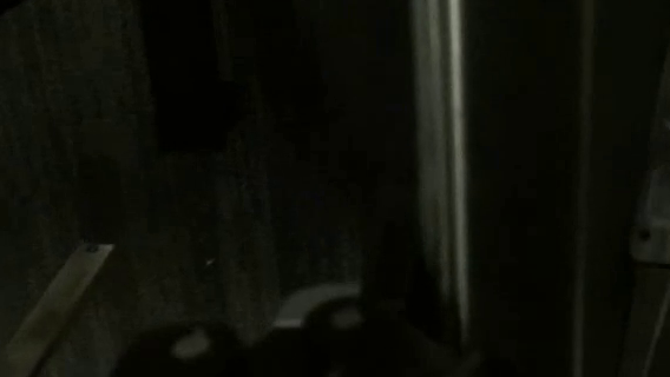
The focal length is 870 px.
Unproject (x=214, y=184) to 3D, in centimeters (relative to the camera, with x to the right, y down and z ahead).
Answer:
(-14.5, -0.7, 113.3)

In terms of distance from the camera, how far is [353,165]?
1.106m

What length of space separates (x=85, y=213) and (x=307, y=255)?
0.906 feet

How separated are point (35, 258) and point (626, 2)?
3.700ft

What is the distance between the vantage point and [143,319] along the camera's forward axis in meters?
1.237

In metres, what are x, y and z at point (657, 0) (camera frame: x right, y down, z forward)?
(0.067, -0.039, 0.169)

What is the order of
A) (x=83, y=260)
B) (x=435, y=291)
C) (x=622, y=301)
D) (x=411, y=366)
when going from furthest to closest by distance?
(x=83, y=260), (x=622, y=301), (x=435, y=291), (x=411, y=366)

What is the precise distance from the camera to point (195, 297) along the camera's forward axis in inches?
47.81

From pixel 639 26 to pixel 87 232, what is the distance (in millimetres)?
1076

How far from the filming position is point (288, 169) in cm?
111.6

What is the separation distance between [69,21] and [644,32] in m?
0.962

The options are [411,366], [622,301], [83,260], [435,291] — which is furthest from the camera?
[83,260]

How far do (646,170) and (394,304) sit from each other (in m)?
0.088

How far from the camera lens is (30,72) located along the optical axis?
42.67 inches

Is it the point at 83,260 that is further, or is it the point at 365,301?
the point at 83,260

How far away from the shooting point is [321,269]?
1.181 meters

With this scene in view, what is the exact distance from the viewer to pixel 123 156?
1.125 meters

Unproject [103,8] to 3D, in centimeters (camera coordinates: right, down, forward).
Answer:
(-25.8, -20.6, 103.8)

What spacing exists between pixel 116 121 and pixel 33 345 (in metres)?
0.771

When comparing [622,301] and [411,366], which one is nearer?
[411,366]

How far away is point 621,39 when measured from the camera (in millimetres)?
173

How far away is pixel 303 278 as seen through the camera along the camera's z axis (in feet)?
3.902
